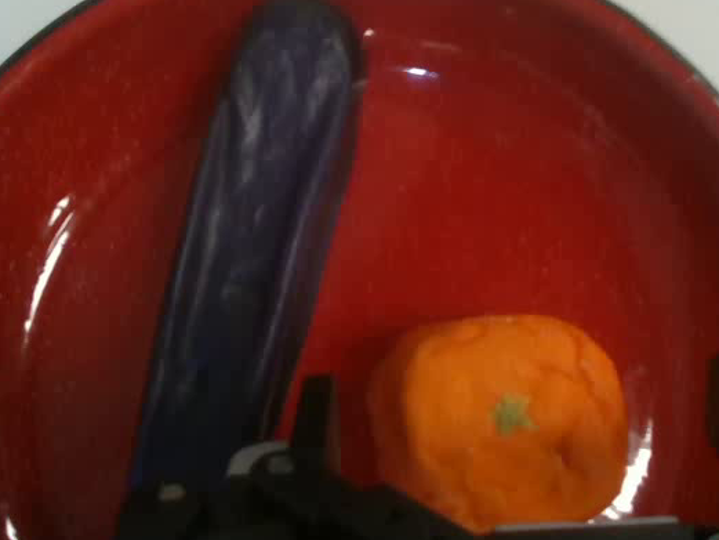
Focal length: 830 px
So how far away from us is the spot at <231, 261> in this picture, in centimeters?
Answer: about 20.8 centimeters
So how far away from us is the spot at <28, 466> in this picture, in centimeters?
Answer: about 23.1 centimeters
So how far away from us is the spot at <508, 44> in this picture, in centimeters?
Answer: about 23.3 centimeters
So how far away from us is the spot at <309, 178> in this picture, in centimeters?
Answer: about 21.2 centimeters
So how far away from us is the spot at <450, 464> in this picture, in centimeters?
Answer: about 20.2 centimeters
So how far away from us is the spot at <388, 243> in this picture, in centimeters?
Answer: about 24.2 centimeters
